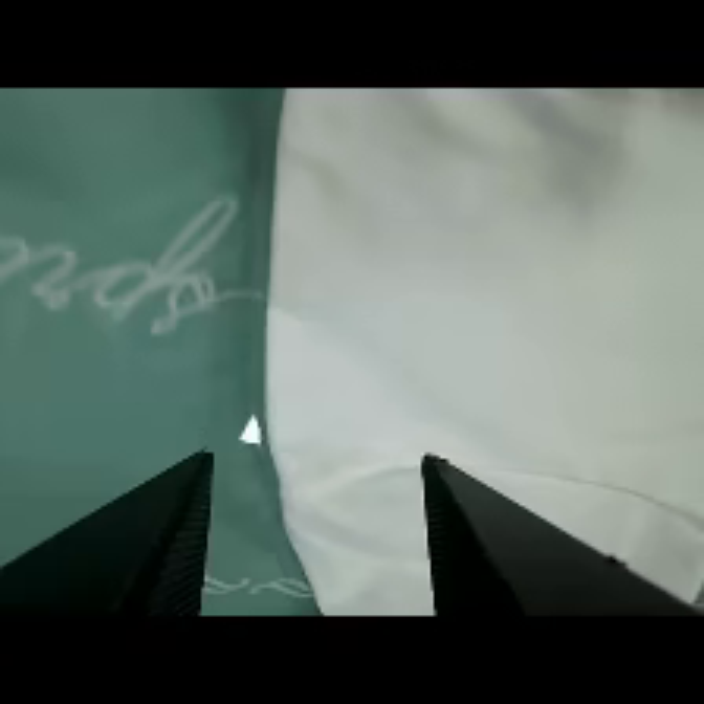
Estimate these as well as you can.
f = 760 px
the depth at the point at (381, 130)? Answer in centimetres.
Roughly 20.5 cm.
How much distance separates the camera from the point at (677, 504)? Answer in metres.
0.345 m.
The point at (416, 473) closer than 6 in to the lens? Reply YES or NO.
NO
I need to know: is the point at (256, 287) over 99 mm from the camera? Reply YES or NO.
YES
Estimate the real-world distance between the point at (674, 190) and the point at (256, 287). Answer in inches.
About 5.6 in apart.
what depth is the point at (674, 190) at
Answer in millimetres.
Depth: 246 mm.
